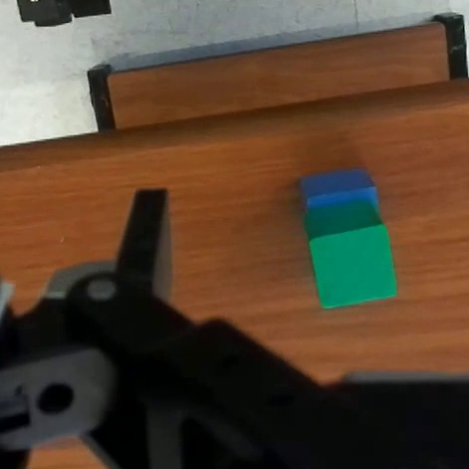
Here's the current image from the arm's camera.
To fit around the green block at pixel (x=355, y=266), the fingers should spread 3 centimetres.
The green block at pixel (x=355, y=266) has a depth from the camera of 27 centimetres.
